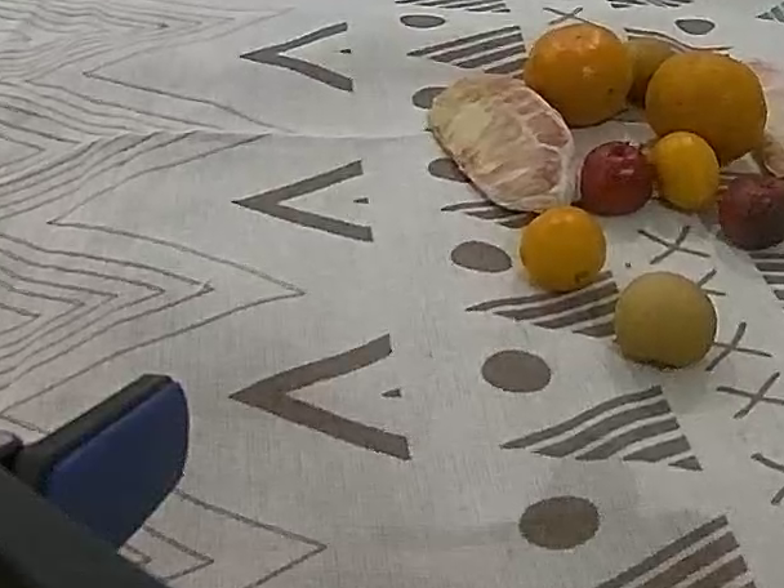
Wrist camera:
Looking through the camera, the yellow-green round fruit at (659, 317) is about 253mm away.
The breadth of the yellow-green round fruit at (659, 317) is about 28mm.
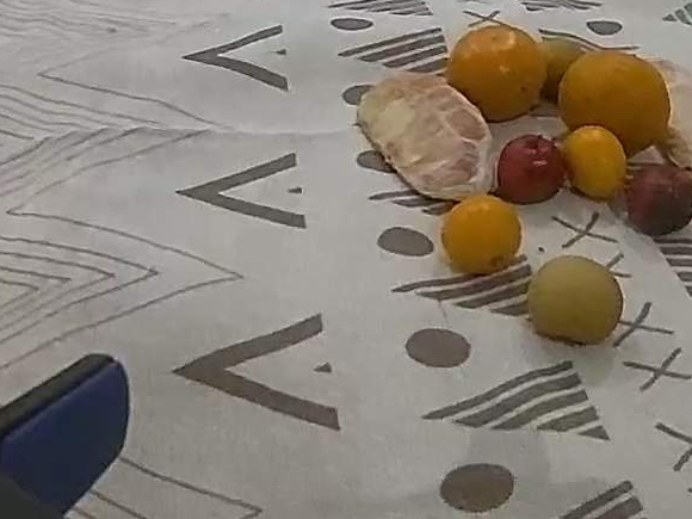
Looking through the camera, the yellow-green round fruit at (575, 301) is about 253mm away.
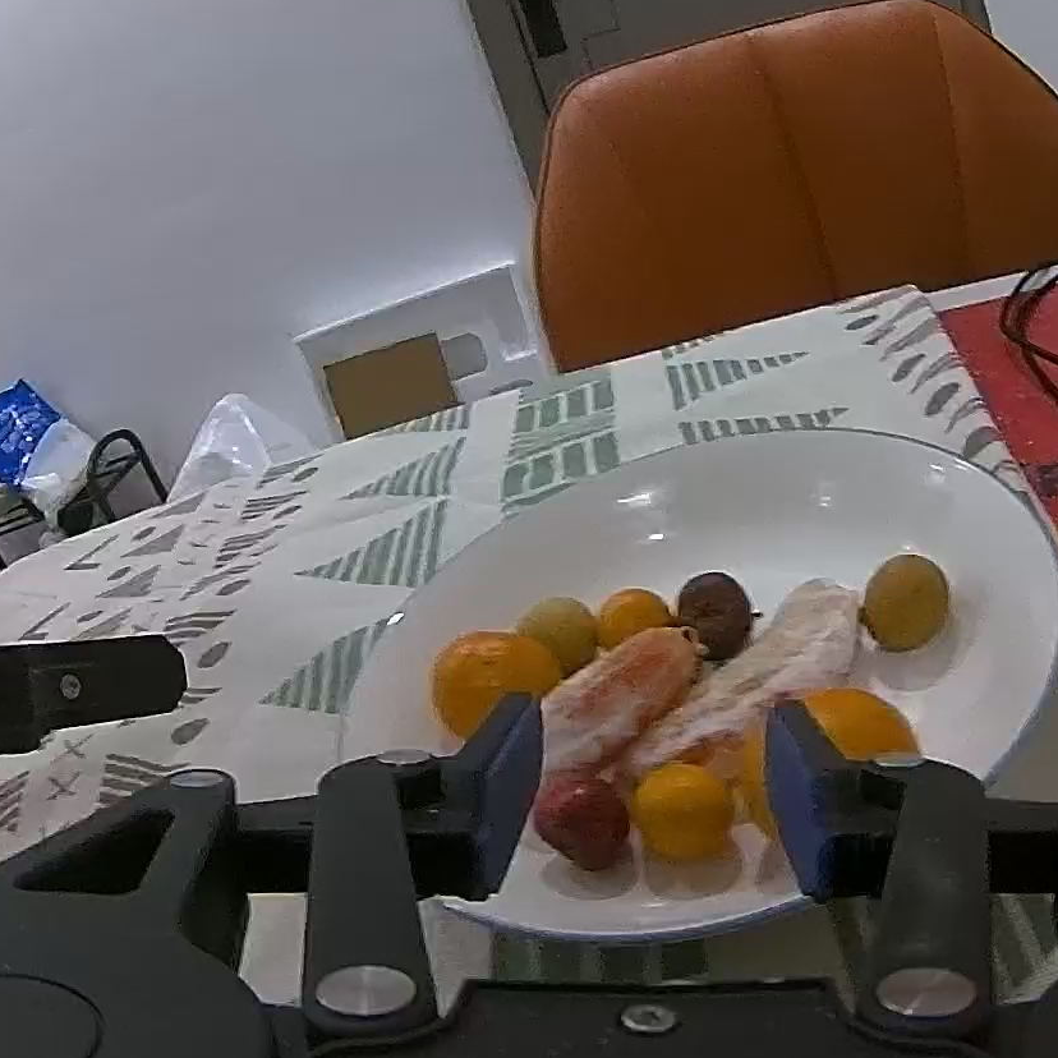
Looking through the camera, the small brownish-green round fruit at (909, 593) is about 263mm away.
